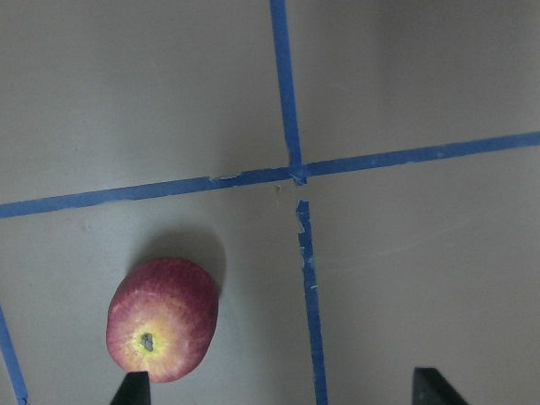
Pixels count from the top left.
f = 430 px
How big is the sideways gap from the hand to the dark maroon-red apple at (163, 311), and which way in inches? Use signs: + is right.

-2.5

Tell me the distance from the camera to the dark maroon-red apple at (163, 311). [inches]

10.4

